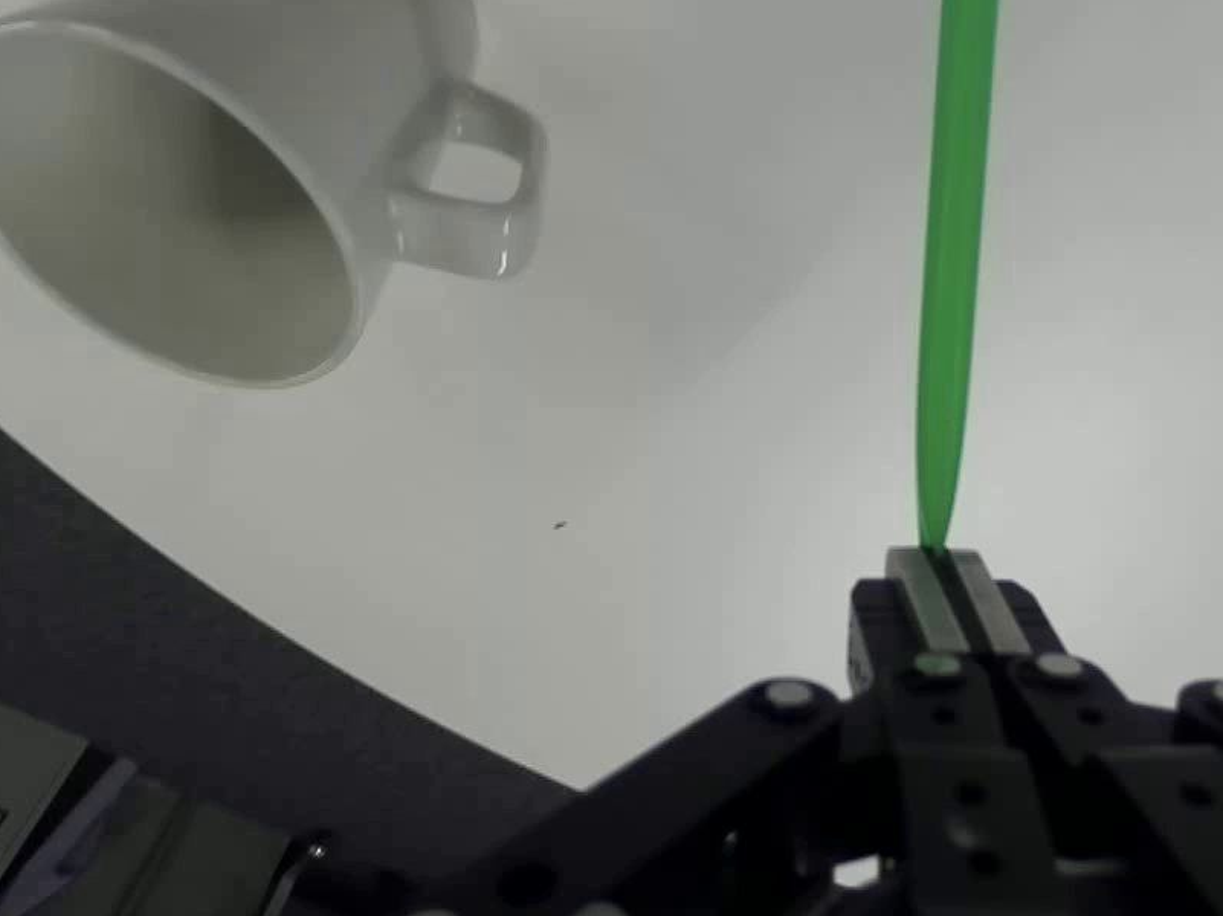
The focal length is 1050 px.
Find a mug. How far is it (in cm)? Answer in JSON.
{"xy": [296, 72], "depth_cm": 20.9}
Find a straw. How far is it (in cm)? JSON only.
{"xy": [959, 232], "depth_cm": 16.0}
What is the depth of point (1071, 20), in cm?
25.3
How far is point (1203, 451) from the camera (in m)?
0.341
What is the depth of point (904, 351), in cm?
33.6
